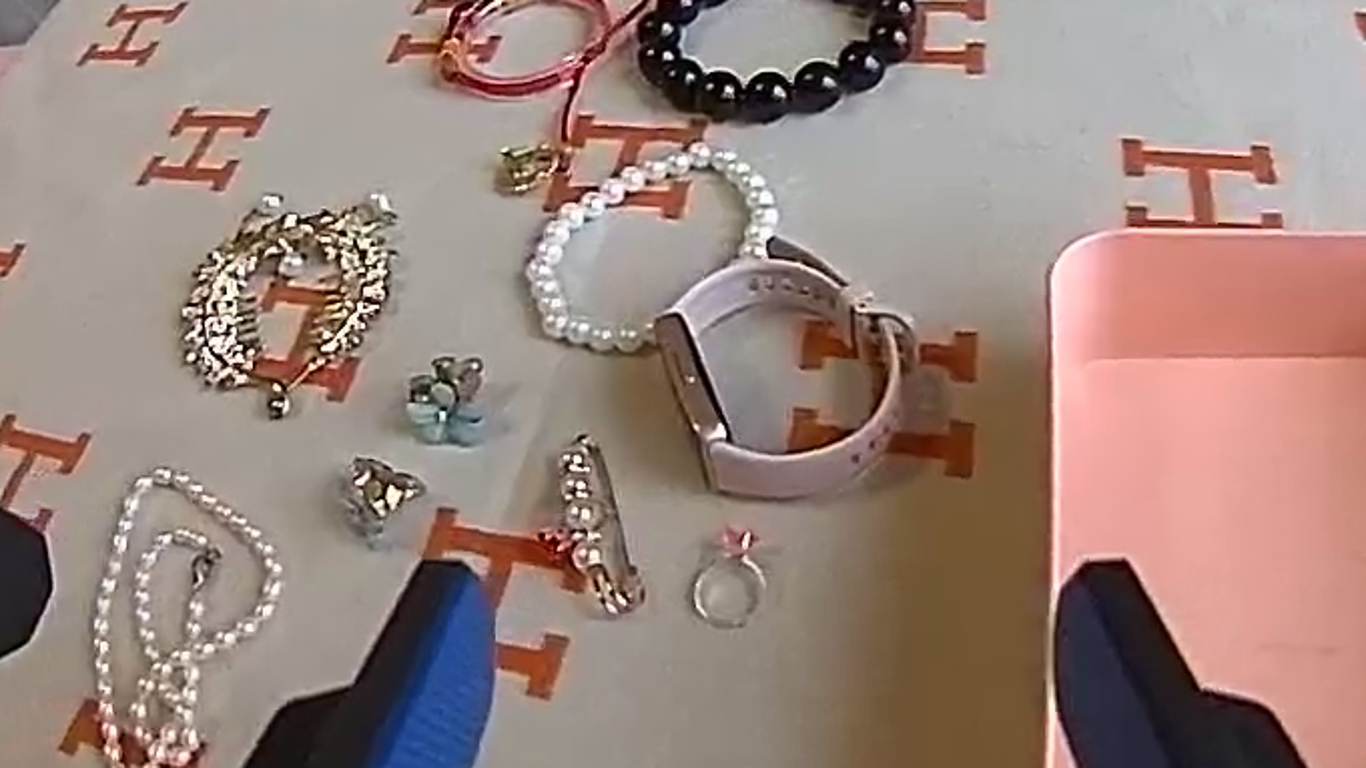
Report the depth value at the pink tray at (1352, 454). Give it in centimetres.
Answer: 27.2
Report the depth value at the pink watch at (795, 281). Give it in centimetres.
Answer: 32.4
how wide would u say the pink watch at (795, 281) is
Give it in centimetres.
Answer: 6.1
